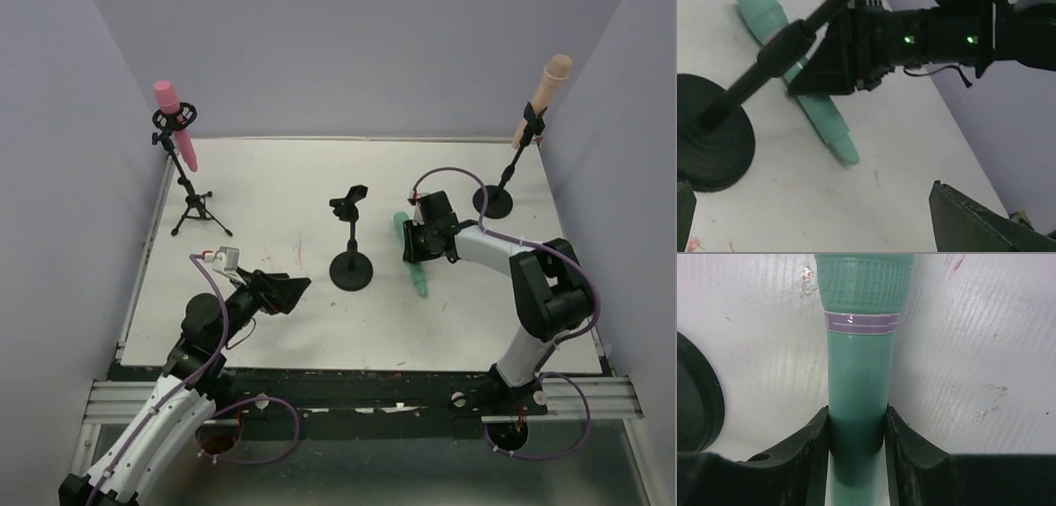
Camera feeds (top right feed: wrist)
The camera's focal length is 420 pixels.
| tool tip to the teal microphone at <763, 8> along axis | 12.9in |
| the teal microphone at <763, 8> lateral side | left |
